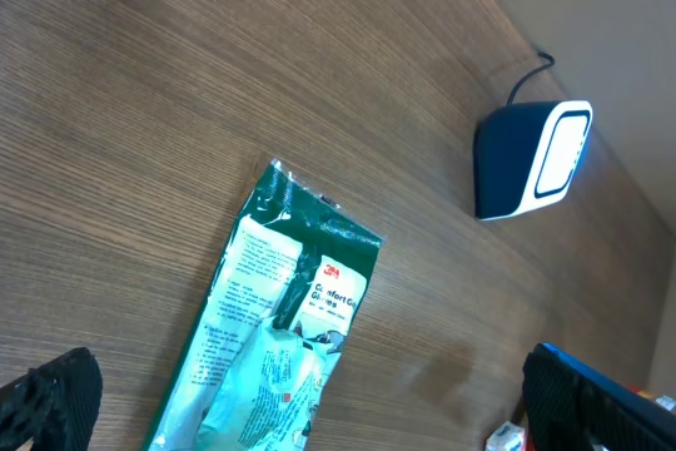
**Question:** How far ahead of your fingertips is the packet @ x=299, y=256, counting only the way the gripper faces?
(1) 89 mm
(2) 193 mm
(3) 418 mm
(4) 907 mm
**Answer:** (2) 193 mm

**Question:** What is the lateral distance, with direction, from the gripper tips to the packet @ x=299, y=256 in mm?
**Answer:** 9 mm left

